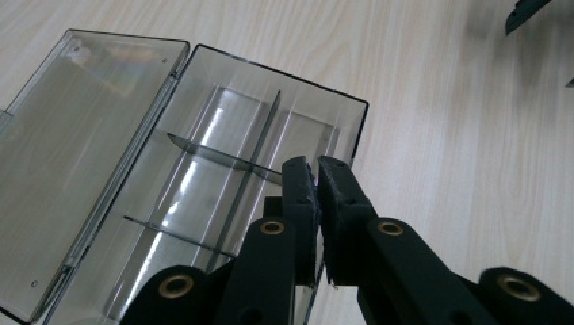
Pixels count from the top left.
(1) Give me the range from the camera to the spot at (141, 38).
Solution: 246 mm
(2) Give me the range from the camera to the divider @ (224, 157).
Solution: 204 mm
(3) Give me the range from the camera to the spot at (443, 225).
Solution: 222 mm
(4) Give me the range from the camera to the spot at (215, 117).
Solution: 230 mm
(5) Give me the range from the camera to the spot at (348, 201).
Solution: 81 mm
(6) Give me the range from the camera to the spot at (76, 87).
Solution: 228 mm
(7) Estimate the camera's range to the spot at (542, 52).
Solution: 289 mm
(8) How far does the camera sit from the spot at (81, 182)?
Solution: 207 mm
